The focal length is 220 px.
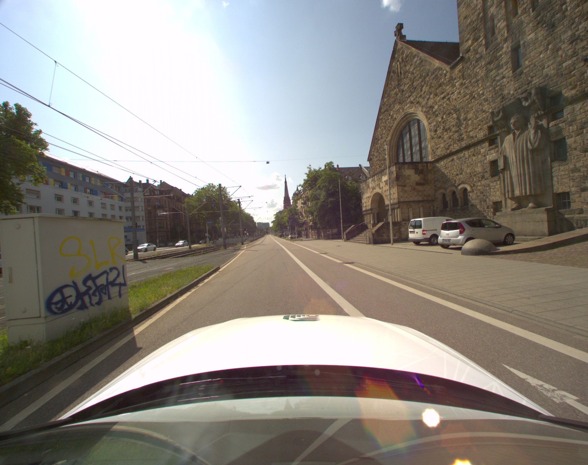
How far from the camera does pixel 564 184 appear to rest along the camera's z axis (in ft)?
36.5

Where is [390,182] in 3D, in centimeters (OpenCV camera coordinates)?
(715, -372, 1706)

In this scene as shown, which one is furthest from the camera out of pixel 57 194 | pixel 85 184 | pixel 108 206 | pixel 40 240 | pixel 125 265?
pixel 108 206

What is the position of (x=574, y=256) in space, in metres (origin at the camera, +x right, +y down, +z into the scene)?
(9.12, 0.82, 7.25)

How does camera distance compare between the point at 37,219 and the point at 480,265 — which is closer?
the point at 37,219

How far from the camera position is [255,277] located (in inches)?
311

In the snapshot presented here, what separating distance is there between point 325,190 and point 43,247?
31.6 meters

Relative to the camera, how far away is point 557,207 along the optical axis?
1157 cm

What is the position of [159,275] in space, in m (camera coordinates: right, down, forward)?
(-5.61, 1.77, 8.88)

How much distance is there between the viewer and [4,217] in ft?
9.72

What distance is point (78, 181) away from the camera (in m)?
48.9

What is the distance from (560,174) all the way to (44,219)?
750 inches

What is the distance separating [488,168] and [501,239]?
6.31 m

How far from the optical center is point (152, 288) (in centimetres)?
612

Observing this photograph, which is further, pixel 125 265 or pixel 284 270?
pixel 284 270

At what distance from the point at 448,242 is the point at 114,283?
13685mm

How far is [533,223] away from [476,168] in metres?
5.40

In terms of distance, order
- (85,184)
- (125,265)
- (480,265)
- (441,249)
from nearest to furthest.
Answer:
(125,265) → (480,265) → (441,249) → (85,184)

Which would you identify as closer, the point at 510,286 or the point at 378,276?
the point at 510,286

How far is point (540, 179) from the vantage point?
39.2ft

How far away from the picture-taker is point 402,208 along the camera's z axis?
64.3 feet

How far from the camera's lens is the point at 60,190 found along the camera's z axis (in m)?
44.5

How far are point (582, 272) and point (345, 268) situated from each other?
646 cm
